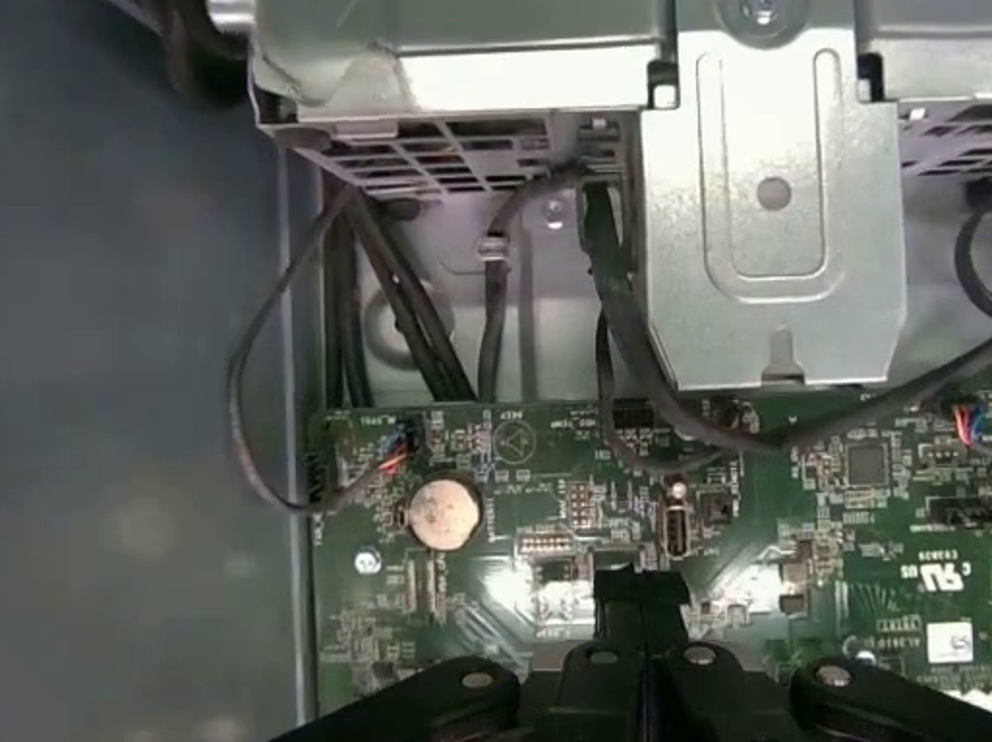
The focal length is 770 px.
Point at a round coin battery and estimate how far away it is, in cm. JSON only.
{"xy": [443, 509], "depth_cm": 21.9}
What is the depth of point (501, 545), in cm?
22.5
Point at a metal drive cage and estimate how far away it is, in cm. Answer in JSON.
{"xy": [770, 126], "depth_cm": 14.3}
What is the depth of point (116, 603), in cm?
13.6
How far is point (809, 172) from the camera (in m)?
0.143
